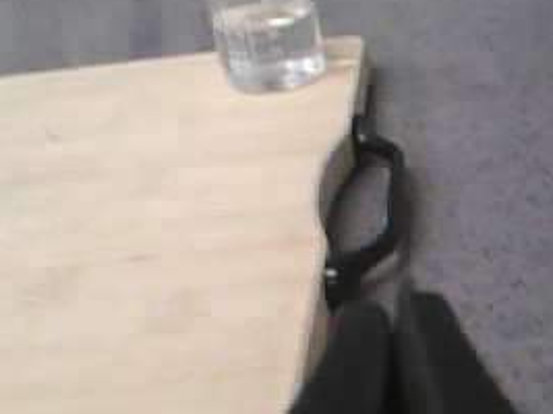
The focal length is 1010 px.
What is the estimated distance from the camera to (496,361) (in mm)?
274

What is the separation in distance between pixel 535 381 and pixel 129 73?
0.888ft

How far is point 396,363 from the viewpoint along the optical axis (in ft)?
0.326

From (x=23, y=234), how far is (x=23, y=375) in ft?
0.264

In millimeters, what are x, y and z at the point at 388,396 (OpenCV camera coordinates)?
(10, 17, 95)

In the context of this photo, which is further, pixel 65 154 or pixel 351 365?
pixel 65 154

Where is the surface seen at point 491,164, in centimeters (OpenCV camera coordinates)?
(7.9, -1.5, 36.6)

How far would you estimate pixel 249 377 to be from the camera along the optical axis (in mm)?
260

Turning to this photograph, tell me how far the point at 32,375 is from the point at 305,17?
193mm

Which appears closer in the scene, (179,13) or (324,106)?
(324,106)

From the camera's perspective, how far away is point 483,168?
0.366m

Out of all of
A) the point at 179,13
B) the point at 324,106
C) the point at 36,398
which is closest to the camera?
the point at 36,398

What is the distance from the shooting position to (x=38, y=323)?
0.302 meters

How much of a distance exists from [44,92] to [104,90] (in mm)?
30

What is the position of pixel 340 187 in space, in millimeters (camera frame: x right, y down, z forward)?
(24, -7, 376)

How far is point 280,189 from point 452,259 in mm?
63

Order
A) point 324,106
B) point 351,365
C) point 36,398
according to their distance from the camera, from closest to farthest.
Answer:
point 351,365 < point 36,398 < point 324,106

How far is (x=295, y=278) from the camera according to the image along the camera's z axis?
0.294 meters

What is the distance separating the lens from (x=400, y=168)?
1.184ft

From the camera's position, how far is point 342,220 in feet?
1.165

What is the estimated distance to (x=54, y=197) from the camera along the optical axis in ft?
1.224

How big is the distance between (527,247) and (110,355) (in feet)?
0.423
